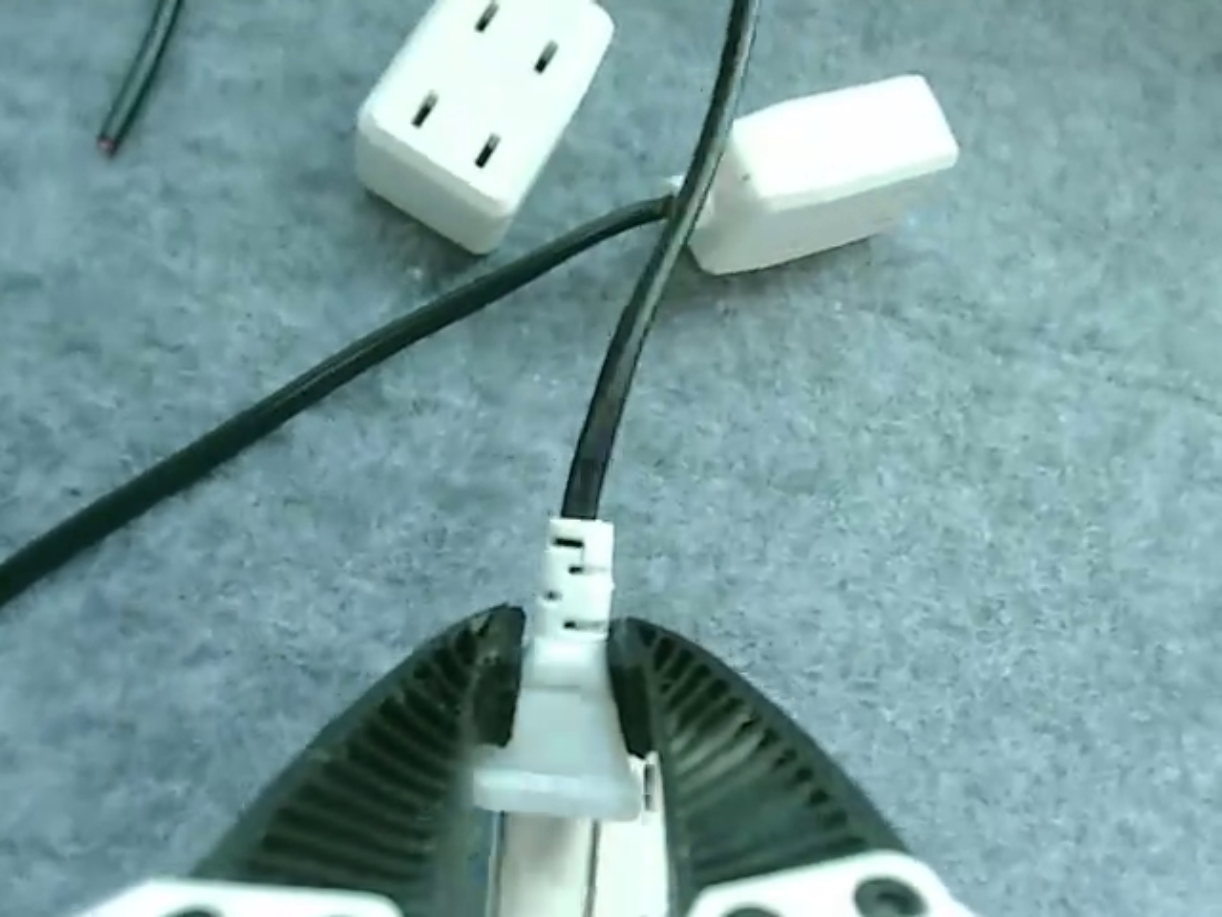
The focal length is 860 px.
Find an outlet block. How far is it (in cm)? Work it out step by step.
Location: (487, 115)
Edges: (401, 49), (558, 142)
Size in pixels = sqrt((558 - 401)^2 + (142 - 49)^2) = 182 px
True size: about 2.9 cm
Distance from the camera = focal length * true size / size in pixels = 860 * 2.9 / 182 = 13.7 cm
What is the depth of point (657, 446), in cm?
16.4
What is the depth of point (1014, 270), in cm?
19.9
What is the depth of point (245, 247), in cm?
14.8
